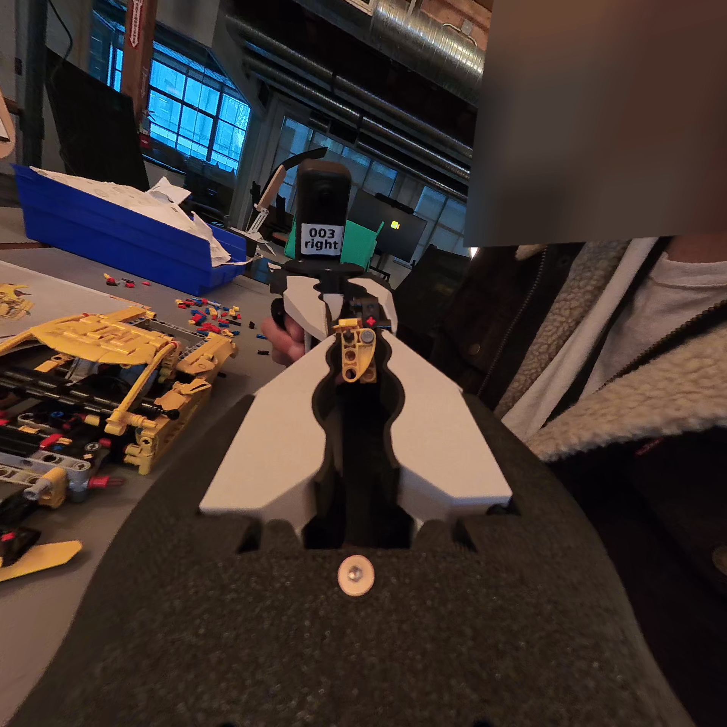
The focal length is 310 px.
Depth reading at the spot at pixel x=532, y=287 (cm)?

Approximately 25.9 cm

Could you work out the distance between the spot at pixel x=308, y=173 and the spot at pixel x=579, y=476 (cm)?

Approximately 29.2 cm

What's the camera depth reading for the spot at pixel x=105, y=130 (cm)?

Approximately 114.3 cm

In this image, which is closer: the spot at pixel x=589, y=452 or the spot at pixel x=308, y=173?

The spot at pixel x=589, y=452

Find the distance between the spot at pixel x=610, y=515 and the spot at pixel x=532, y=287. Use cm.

Approximately 17.4 cm

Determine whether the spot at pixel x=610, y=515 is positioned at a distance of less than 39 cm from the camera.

Yes

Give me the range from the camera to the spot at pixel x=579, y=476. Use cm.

Approximately 19.2 cm

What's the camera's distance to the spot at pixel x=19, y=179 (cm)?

Approximately 44.7 cm

